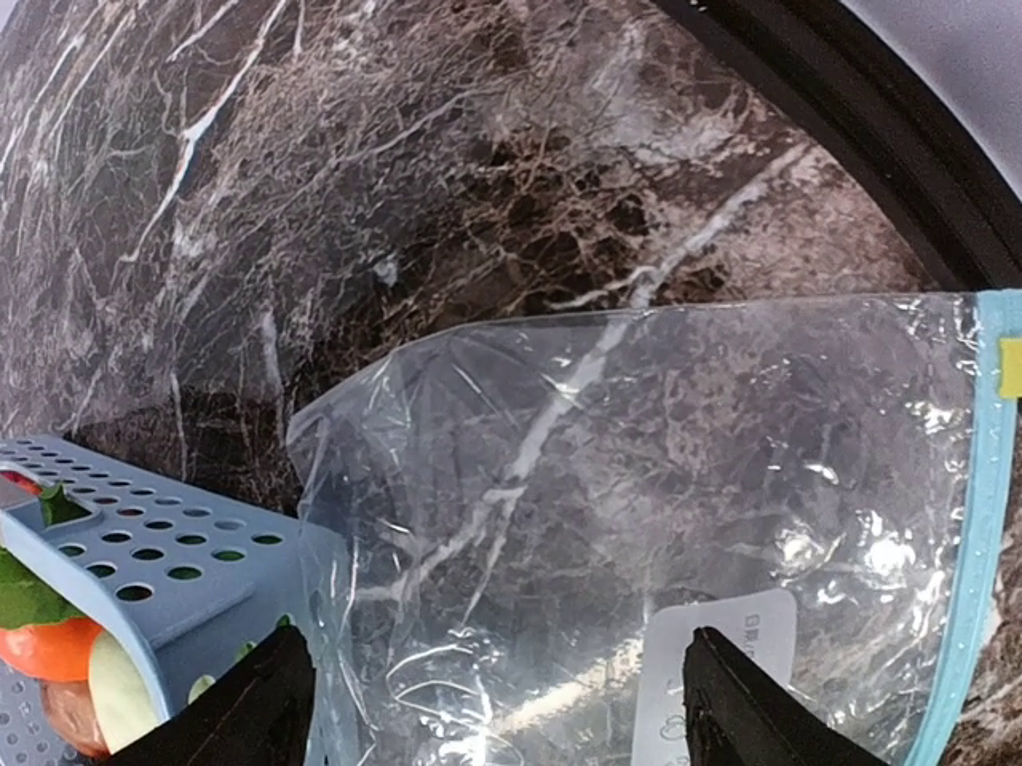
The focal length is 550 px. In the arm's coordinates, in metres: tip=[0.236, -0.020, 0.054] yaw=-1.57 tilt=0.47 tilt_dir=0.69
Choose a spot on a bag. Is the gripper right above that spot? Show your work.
Bag: pixel (562, 493)
Going straight down, the gripper lands at: (552, 565)
Error right in the image ~ 0.002 m
Error up in the image ~ 0.021 m
Image right, in the arm's axes = (cos(yaw), sin(yaw)) = (cos(-1.57), sin(-1.57)) = (0.001, -1.000)
Image up, in the arm's axes = (-sin(yaw), cos(yaw)) = (1.000, 0.001)
Move = error right * image right + error up * image up = 0.002 * (0.001, -1.000) + 0.021 * (1.000, 0.001) = (0.021, -0.002) m
Target = tip + move = (0.236, -0.020) + (0.021, -0.002) = (0.257, -0.022) m
Length of the move = sqrt(0.021**2 + (-0.002)**2) = 0.021 m
Lined up (within 0.02 m)? 0.021 >= 0.02, so no
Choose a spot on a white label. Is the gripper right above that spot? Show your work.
White label: pixel (757, 621)
Going straight down, the gripper lands at: (552, 565)
Error right in the image ~ 0.056 m
Error up in the image ~ -0.012 m
Image right, in the arm's axes = (cos(yaw), sin(yaw)) = (cos(-1.57), sin(-1.57)) = (0.001, -1.000)
Image up, in the arm's axes = (-sin(yaw), cos(yaw)) = (1.000, 0.001)
Move = error right * image right + error up * image up = 0.056 * (0.001, -1.000) + (-0.012) * (1.000, 0.001) = (-0.012, -0.056) m
Target = tip + move = (0.236, -0.020) + (-0.012, -0.056) = (0.224, -0.076) m
Length of the move = sqrt((-0.012)**2 + (-0.056)**2) = 0.057 m
Lined up (within 0.02 m)? 0.057 >= 0.02, so no
